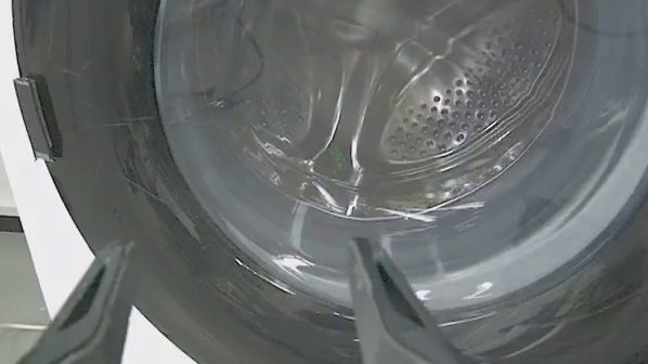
I want to know how far the surface at (x=469, y=157) is from the camera. Reply in plain English.
41.1 cm or so.
how far between the surface at (x=502, y=26) and the surface at (x=279, y=10)
Reply in plain English.
Looks like 15.1 cm.
What is the distance between the camera and the surface at (x=279, y=10)? Reply in plain English.
Around 38.2 cm.
What's the distance from my viewpoint to the surface at (x=502, y=26)? Reply in plain English.
That's 37.4 cm.
Which object, the surface at (x=63, y=275) or the surface at (x=627, y=77), has more distance to the camera? Reply in plain English.
That's the surface at (x=63, y=275).
